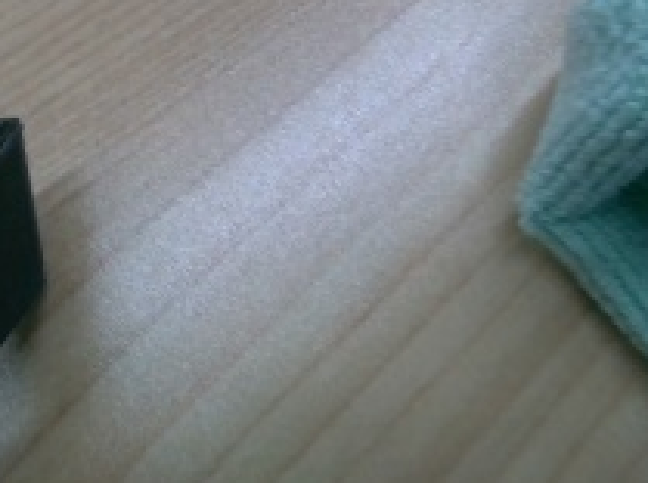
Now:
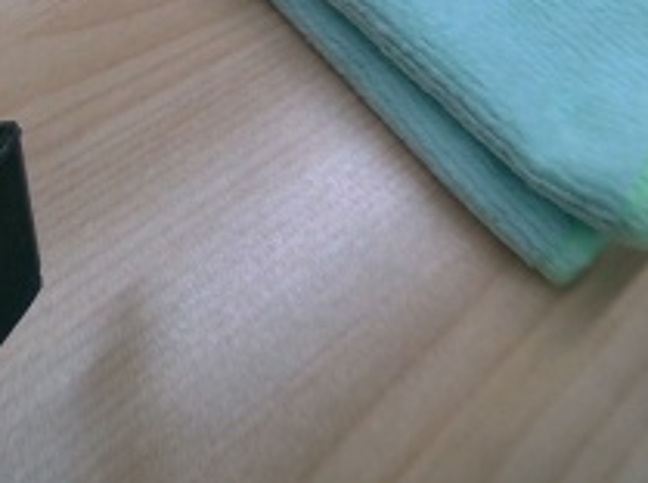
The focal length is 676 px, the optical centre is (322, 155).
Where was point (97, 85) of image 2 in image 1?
out of view
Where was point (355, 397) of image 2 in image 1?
[140, 209]
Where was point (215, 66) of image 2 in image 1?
out of view
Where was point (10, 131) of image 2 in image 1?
on the gripper
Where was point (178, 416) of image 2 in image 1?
out of view
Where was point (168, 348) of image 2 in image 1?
out of view
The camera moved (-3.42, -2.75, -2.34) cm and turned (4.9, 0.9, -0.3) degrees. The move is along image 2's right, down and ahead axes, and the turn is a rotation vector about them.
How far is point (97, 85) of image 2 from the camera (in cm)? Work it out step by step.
Match in image 1: out of view, so can't triangulate
Depth by eye ≈ 14.6 cm
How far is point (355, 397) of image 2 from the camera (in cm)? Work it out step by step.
Match in image 1: (140, 209)
Lens distortion: small
Corrected for the turn = (140, 209) rotated by (-4.9, -0.9, 0.3) degrees = (126, 267)
Shift in x = 126 − 355 = -229 px
Pixels from centre = 126 − 322 = -196 px
Depth = (focal length × move right − pixels from centre × move ahead) / shift = (676 × (-3.42) − (-196) × (-2.34)) / (-229) = (-2311.92 − 458.64) / (-229) = -2770.56 / (-229) = 12.1 cm
